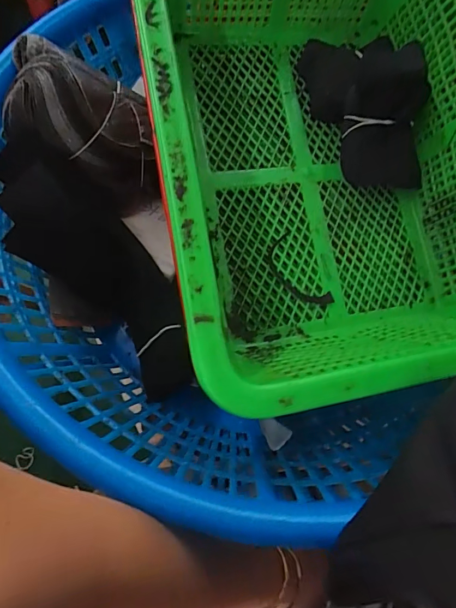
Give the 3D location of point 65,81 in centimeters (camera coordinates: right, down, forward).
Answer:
(-12.7, -17.3, 31.4)

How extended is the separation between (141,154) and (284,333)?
203 mm

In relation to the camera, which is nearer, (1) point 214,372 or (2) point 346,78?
(1) point 214,372

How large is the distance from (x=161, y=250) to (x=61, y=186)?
0.100 m

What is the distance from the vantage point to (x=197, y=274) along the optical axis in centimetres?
22.8

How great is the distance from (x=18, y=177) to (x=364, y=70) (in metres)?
0.312

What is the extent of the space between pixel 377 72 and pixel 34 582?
426 mm

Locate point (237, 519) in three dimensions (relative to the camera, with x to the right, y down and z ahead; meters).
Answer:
(0.005, 0.121, 0.226)

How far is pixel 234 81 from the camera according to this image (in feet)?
1.315

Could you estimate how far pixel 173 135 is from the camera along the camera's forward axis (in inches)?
9.43

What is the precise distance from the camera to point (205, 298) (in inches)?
8.96

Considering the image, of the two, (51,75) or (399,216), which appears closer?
(51,75)

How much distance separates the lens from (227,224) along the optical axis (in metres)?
0.370

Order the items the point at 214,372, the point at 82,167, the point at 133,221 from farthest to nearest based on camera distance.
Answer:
the point at 133,221 → the point at 82,167 → the point at 214,372

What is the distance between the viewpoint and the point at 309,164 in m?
0.396

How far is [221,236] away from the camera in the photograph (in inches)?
14.41

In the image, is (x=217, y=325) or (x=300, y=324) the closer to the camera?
(x=217, y=325)

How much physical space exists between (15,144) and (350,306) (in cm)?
33.4

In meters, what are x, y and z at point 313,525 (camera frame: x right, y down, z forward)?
(0.048, 0.125, 0.227)

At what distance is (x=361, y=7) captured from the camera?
419 millimetres

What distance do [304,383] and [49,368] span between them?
0.580 ft

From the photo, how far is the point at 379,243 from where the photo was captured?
39.7 centimetres

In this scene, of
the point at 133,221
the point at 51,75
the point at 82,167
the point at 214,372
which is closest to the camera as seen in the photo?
the point at 214,372
